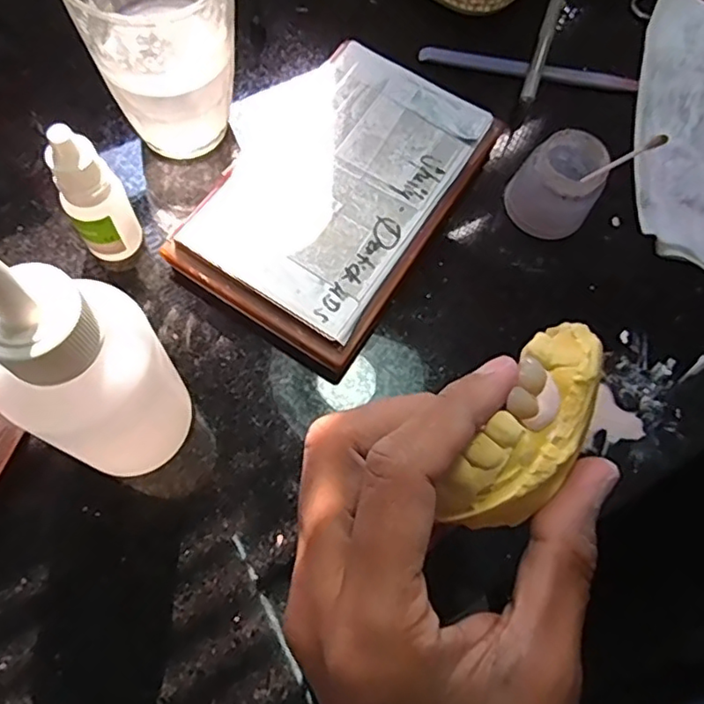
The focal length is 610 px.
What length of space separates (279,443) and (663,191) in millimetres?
230

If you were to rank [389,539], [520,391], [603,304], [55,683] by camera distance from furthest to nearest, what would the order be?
1. [603,304]
2. [55,683]
3. [520,391]
4. [389,539]

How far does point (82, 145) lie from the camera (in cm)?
21.6

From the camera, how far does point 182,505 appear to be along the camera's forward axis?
0.243 meters

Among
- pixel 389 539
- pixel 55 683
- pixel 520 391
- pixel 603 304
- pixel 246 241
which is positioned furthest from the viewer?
pixel 603 304

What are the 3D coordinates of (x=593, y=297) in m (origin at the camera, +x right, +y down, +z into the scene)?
(0.114, -0.027, 0.290)

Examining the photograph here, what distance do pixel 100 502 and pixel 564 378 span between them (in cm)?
17.9

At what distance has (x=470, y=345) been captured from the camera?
0.278m

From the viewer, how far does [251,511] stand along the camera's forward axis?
0.245 meters

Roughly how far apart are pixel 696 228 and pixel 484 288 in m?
0.112

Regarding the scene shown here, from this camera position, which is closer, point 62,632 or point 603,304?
point 62,632

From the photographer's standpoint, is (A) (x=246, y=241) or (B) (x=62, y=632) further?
(A) (x=246, y=241)

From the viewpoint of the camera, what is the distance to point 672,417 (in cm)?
27.4

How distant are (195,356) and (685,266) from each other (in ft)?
0.770

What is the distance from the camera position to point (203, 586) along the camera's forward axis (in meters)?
0.235

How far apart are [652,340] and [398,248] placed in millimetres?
125

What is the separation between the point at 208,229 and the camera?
10.29 inches

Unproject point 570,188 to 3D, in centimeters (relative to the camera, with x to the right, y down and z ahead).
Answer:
(9.7, -7.4, 27.0)

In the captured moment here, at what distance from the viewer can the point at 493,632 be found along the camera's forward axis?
168 mm

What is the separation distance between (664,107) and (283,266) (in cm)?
23.6

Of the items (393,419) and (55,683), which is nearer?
(393,419)

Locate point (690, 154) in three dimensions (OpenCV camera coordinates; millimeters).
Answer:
(179, -105, 320)

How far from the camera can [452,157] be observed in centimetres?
28.4
